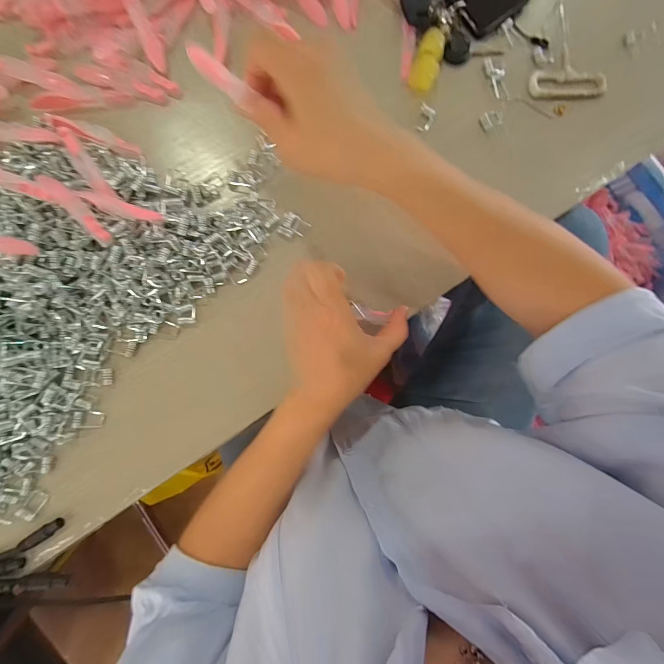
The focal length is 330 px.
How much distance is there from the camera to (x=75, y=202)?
0.26m

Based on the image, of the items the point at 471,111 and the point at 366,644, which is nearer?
the point at 366,644

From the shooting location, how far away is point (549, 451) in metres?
0.22

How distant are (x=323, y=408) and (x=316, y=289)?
9.0 cm

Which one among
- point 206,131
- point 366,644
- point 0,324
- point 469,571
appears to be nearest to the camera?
point 366,644

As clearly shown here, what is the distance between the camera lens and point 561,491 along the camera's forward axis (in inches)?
7.75

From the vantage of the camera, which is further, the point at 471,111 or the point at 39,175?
the point at 471,111

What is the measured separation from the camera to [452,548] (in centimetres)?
20.8

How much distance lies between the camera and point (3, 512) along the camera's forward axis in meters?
0.27

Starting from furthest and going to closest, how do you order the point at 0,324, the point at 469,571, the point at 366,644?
1. the point at 0,324
2. the point at 469,571
3. the point at 366,644

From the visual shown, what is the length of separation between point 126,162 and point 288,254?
0.15 m

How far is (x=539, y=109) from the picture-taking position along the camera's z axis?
1.114 ft

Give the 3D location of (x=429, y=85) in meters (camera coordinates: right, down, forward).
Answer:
(0.093, -0.235, 0.319)

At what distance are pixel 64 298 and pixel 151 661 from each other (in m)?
0.27

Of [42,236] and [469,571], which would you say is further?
[42,236]

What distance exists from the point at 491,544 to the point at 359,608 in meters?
0.09

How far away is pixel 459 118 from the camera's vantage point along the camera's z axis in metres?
0.33

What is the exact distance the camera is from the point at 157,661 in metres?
0.21

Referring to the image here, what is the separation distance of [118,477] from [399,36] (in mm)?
479

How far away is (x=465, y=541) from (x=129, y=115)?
16.54 inches

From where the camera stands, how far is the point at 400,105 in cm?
32.6

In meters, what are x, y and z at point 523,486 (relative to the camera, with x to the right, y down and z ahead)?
(0.120, 0.097, 0.209)

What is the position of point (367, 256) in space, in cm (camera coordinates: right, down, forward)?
(3.3, -7.1, 31.5)
